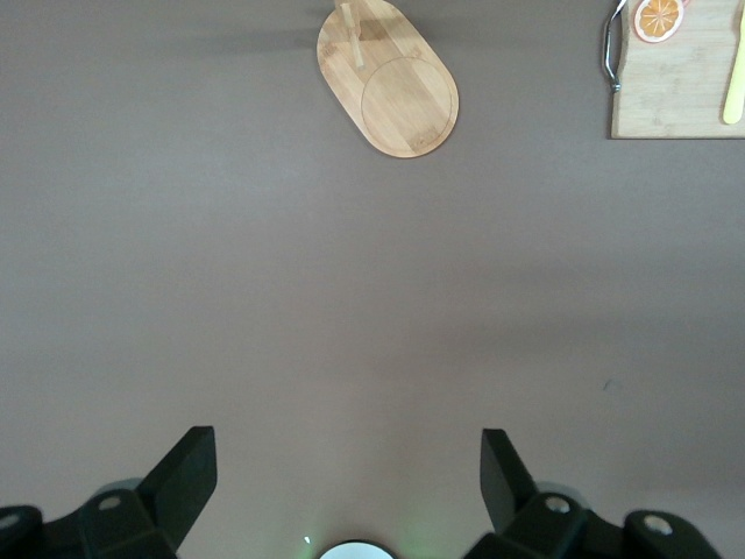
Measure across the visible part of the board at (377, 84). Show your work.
Actual size: about 13.7 cm
Endpoints: (344, 110), (429, 46)
Apparent size = sqrt((429 - 344)^2 + (110 - 46)^2) = 106 px
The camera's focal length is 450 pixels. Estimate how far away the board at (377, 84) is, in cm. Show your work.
Distance from the camera = focal length * actual size / apparent size = 450 * 13.7 / 106 = 58.2 cm
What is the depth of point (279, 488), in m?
0.701
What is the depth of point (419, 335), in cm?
65.7
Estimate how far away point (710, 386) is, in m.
0.662
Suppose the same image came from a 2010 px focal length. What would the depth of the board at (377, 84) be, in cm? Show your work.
Distance from the camera = focal length * actual size / apparent size = 2010 * 13.7 / 106 = 259.8 cm
